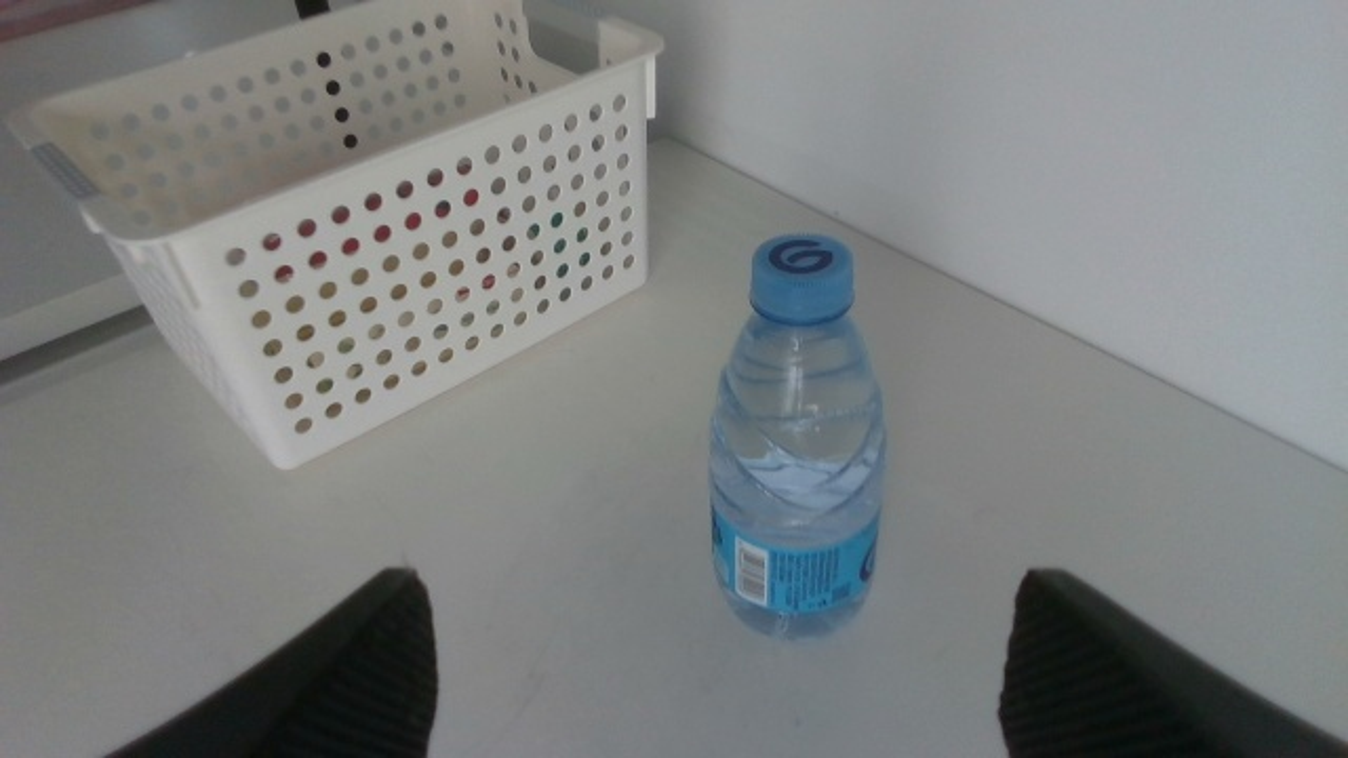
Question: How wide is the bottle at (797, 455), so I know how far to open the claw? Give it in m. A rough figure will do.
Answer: 0.06 meters.

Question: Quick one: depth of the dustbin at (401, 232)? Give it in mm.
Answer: 439 millimeters.

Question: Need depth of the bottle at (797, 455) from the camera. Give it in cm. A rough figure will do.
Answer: 31 centimeters.

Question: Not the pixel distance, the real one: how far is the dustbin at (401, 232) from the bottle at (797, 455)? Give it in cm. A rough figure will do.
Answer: 23 centimeters.

